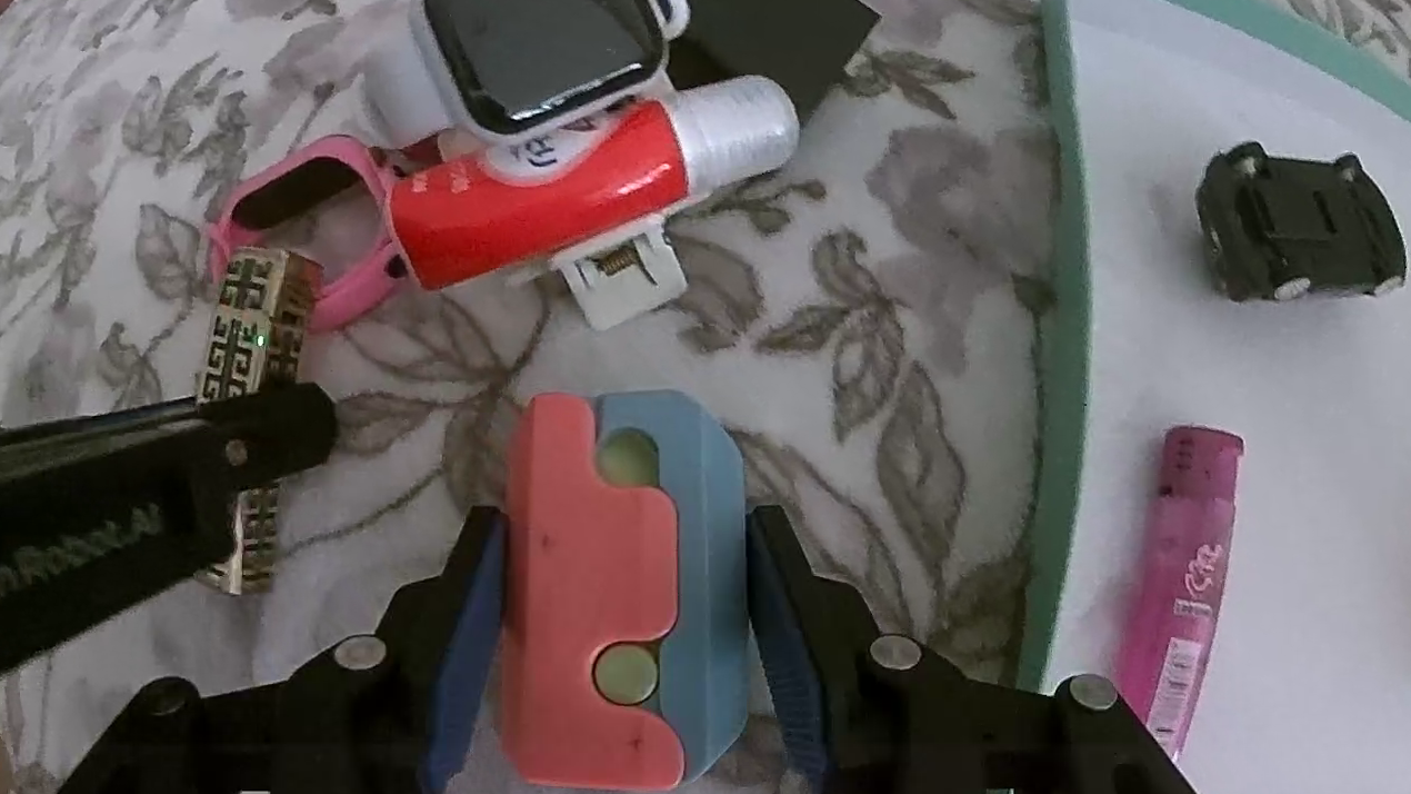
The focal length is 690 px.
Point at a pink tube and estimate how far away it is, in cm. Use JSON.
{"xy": [1180, 574], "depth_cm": 8.9}
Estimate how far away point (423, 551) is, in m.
0.137
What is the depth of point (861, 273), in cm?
13.9
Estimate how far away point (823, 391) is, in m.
0.131
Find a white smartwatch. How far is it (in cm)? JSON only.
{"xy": [541, 29], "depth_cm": 10.0}
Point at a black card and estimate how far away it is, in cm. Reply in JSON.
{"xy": [763, 12], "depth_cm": 13.0}
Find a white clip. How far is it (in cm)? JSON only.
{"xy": [624, 274], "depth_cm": 14.7}
